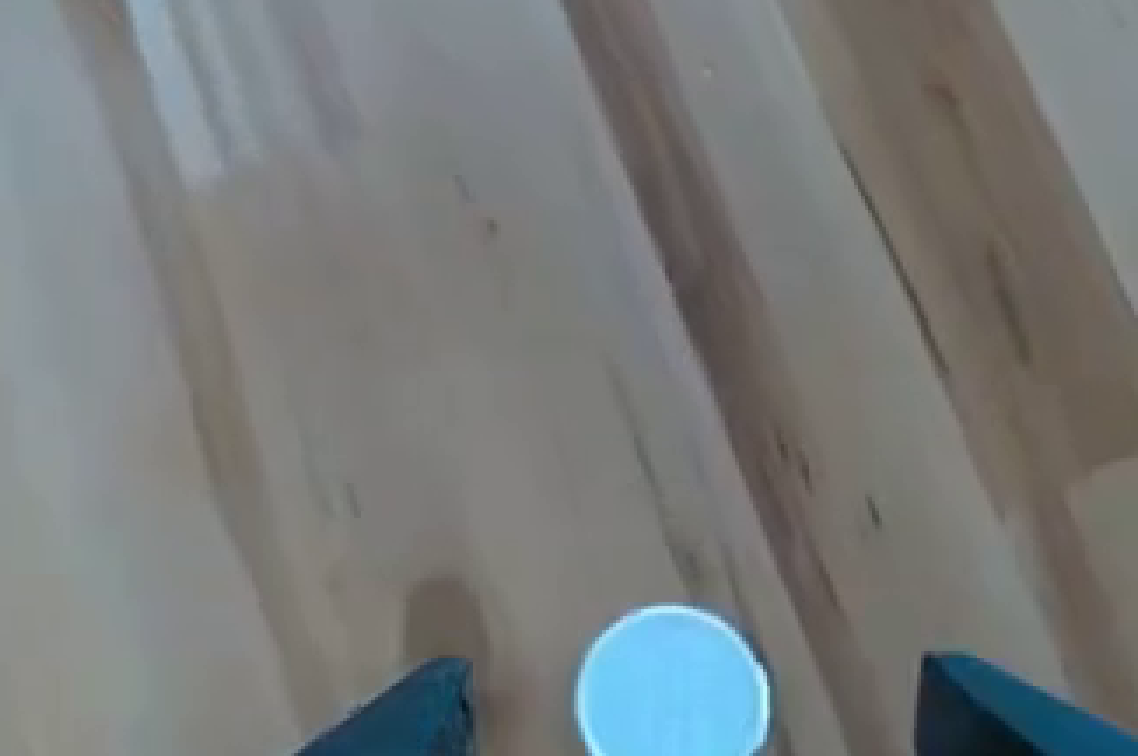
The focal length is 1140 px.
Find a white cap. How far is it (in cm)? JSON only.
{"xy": [674, 684], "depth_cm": 15.4}
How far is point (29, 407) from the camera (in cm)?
22.1
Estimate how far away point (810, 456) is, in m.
0.22
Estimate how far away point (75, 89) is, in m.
0.23
